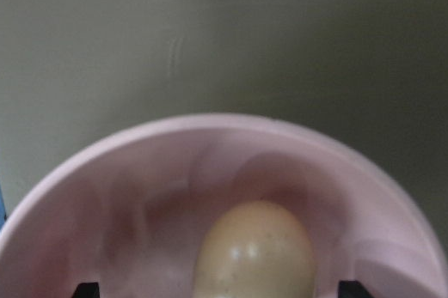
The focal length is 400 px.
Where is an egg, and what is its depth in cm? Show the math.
Position in the image: (254, 268)
Edges: (193, 277), (314, 277)
Apparent size = 314 - 193 = 121 px
Physical size ≈ 4.1 cm
Depth = focal length * physical size / apparent size = 400 * 4.1 / 121 = 13.6 cm
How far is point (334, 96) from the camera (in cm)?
15.2
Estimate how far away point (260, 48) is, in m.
0.148
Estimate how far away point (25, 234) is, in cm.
11.1
